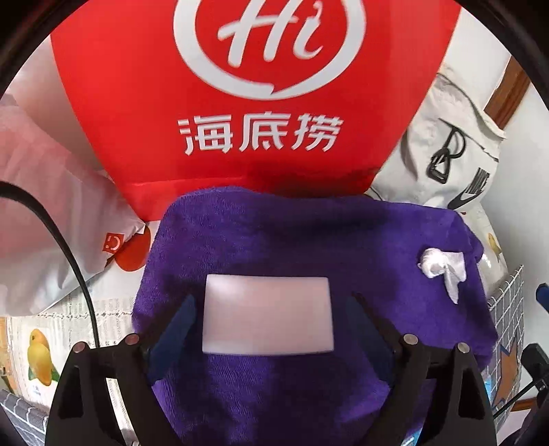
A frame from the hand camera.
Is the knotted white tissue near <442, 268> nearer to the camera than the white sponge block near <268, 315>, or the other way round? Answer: the white sponge block
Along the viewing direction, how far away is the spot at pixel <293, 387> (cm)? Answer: 12.7 cm
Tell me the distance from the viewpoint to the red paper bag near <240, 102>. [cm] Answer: 9.1 cm
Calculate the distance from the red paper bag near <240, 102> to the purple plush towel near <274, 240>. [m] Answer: 0.105 m
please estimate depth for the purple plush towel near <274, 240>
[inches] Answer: 6.5 in
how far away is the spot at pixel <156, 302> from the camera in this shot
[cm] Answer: 11.2 cm
